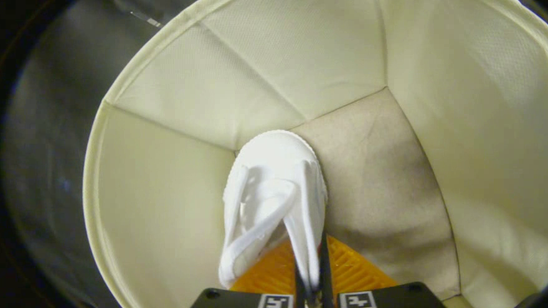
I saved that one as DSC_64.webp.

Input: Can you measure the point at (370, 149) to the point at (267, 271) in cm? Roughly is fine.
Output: 14 cm
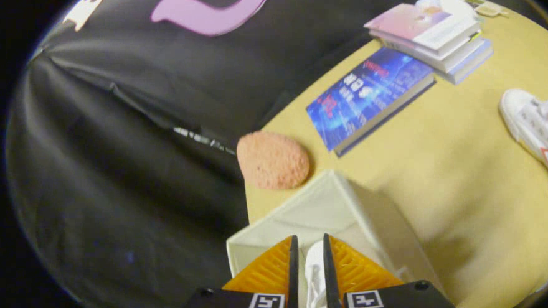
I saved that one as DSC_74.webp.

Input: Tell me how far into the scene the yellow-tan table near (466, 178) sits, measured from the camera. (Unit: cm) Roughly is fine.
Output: 19 cm
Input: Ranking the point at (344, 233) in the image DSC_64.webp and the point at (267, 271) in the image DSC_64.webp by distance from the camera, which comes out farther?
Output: the point at (344, 233) in the image DSC_64.webp
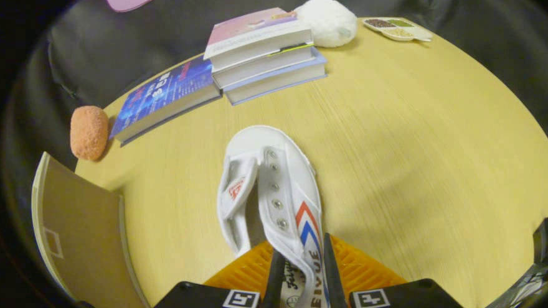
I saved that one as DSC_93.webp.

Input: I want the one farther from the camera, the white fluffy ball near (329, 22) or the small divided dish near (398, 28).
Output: the small divided dish
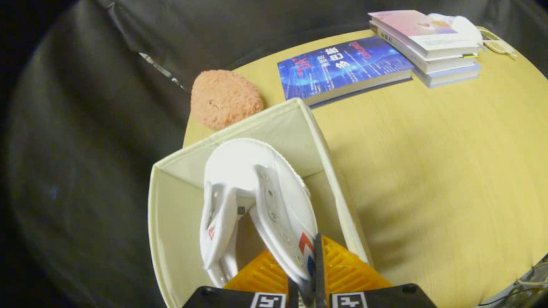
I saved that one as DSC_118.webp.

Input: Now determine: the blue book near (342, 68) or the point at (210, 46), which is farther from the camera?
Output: the point at (210, 46)
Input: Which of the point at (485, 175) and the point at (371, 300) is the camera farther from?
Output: the point at (485, 175)
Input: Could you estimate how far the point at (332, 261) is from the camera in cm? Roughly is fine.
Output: 10 cm
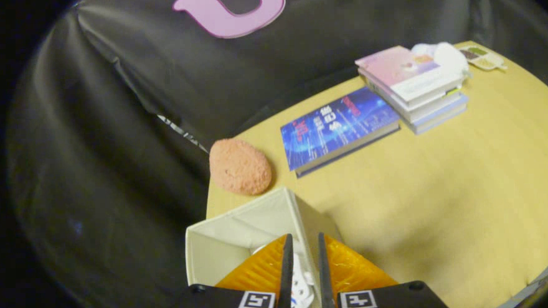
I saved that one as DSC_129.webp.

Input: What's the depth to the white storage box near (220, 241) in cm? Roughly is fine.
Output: 32 cm
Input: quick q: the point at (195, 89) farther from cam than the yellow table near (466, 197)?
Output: yep
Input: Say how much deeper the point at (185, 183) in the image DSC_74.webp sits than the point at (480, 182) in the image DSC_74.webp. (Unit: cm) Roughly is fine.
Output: 42 cm
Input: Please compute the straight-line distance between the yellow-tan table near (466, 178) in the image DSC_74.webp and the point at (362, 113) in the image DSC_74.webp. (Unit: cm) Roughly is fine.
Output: 22 cm
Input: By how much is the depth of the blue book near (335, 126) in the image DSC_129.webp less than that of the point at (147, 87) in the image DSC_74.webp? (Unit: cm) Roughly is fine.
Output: 11 cm
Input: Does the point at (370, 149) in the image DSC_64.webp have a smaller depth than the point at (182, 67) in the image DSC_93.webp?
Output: yep
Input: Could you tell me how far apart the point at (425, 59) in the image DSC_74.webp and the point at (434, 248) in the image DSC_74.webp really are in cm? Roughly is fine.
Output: 37 cm
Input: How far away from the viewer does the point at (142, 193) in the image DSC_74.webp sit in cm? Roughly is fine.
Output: 46 cm
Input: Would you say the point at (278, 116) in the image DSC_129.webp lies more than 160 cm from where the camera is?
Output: nope
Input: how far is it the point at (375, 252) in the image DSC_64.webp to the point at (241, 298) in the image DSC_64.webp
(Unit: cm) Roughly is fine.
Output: 13 cm
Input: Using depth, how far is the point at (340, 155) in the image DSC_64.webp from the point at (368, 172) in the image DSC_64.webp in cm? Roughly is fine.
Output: 3 cm
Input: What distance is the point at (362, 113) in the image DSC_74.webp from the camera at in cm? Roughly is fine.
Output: 34 cm
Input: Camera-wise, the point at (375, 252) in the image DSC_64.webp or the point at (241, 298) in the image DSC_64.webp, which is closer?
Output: the point at (241, 298) in the image DSC_64.webp
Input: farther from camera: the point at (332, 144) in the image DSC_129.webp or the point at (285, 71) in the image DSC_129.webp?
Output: the point at (285, 71) in the image DSC_129.webp
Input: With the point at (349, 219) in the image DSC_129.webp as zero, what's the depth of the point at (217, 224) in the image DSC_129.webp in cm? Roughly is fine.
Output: -4 cm
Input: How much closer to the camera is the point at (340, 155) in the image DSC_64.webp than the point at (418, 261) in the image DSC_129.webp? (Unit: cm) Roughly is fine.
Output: 3 cm
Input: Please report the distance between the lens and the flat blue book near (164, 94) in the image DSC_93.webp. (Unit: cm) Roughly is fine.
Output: 34 cm
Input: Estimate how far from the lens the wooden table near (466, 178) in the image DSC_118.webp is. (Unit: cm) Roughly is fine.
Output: 20 cm
